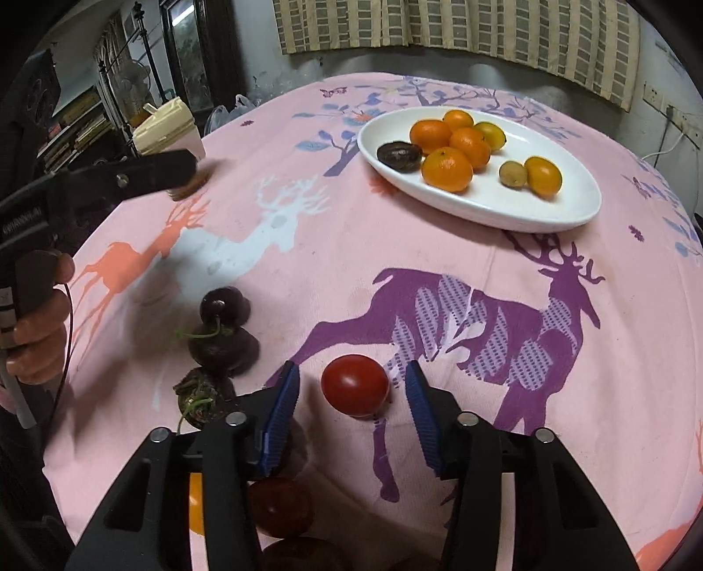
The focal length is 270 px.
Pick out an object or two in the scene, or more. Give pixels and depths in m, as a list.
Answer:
- ungripped round red tomato (355, 384): 0.113 m

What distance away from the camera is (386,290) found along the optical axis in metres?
0.165

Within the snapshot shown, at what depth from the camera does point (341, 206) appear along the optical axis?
216mm

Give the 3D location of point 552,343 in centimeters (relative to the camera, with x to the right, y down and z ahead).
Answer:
(12.0, 2.7, 13.0)

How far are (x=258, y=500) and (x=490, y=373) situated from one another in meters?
0.129

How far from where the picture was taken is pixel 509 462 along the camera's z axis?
63 millimetres

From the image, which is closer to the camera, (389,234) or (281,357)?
(281,357)

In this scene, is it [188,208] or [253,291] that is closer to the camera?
[253,291]

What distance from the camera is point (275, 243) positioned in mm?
202

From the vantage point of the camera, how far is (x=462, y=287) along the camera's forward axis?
161 mm

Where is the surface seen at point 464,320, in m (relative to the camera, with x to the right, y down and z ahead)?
(0.064, 0.012, 0.146)

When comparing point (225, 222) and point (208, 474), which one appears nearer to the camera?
point (208, 474)

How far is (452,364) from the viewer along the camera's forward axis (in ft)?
0.441

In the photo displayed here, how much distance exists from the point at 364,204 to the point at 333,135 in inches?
6.74

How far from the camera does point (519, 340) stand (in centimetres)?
13.5

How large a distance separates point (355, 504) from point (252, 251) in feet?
0.608

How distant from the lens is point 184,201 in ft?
0.885

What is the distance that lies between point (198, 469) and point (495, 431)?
0.303ft
